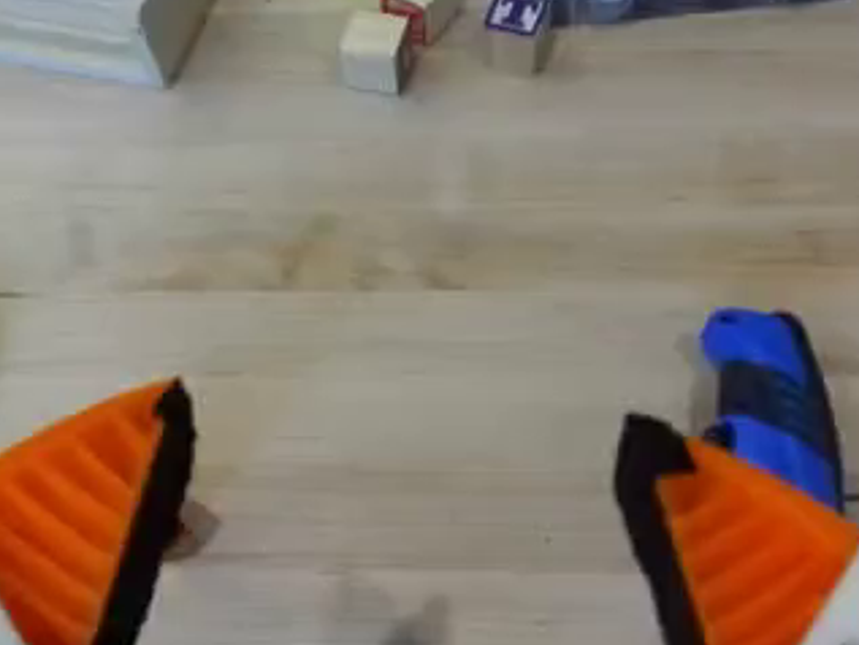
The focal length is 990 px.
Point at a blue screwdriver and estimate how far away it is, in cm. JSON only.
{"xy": [765, 397], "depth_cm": 40.6}
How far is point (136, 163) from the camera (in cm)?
52.5
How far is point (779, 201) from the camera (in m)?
0.487
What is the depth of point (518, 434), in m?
0.445
